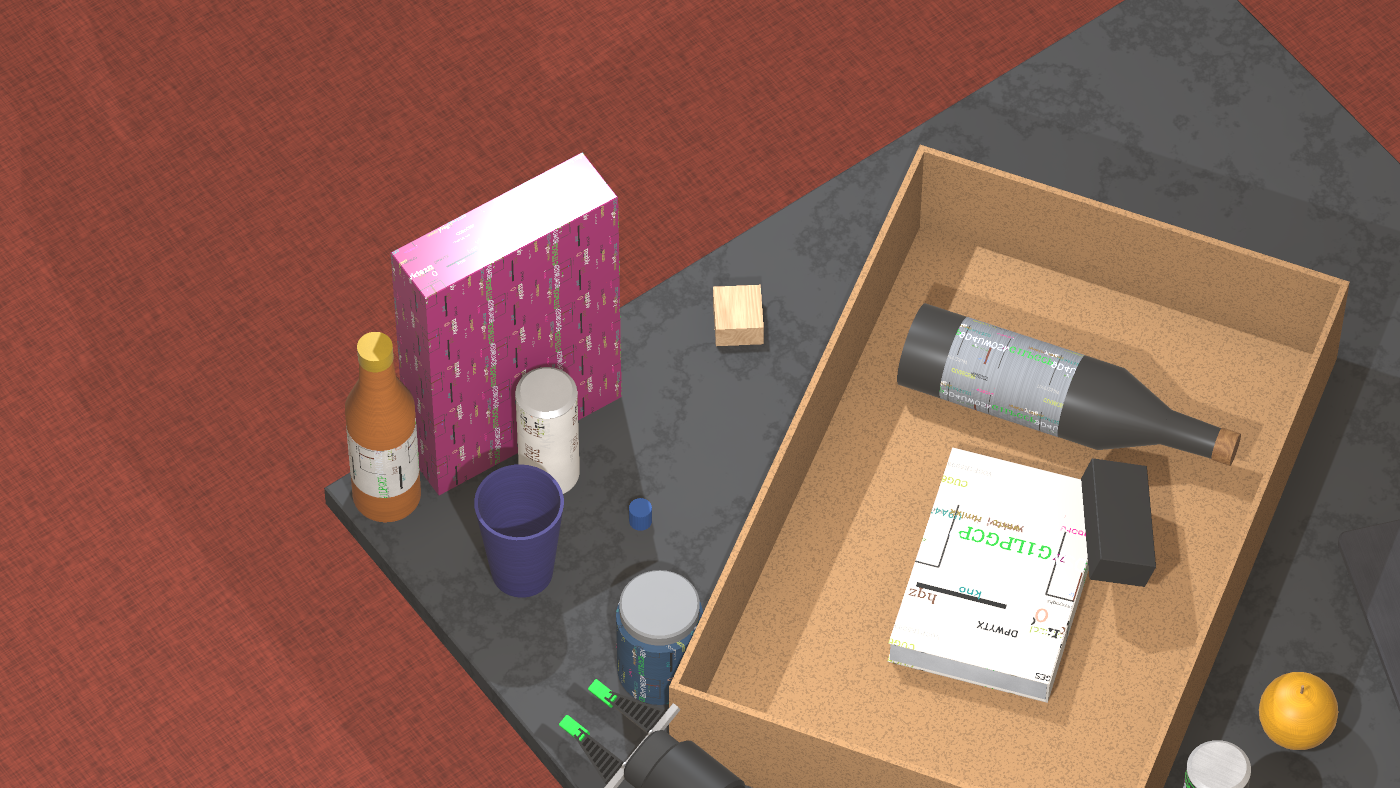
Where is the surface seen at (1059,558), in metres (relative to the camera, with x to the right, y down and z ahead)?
(0.310, 0.142, 5.018)

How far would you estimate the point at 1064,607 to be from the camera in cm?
499.0

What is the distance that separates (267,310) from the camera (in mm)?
6322

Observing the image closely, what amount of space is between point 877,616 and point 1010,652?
0.421 feet

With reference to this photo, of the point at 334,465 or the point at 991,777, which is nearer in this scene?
the point at 991,777

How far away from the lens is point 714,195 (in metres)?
6.41

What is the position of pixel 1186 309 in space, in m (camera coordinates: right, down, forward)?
(0.434, -0.075, 5.191)

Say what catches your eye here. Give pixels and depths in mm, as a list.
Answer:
- can (549, 424): 4990 mm
- cup (520, 527): 5039 mm

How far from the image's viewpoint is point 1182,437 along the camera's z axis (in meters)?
5.07

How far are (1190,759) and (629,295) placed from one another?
1663mm

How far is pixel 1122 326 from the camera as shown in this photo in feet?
17.02

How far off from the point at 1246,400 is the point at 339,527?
1.35 metres

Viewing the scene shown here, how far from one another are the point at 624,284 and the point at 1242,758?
1689 millimetres

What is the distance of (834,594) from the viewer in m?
5.03

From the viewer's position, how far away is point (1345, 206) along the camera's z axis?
5.26 metres

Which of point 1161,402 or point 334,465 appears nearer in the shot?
point 1161,402

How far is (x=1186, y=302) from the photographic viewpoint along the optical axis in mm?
5182

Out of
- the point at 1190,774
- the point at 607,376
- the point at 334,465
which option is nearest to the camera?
the point at 1190,774
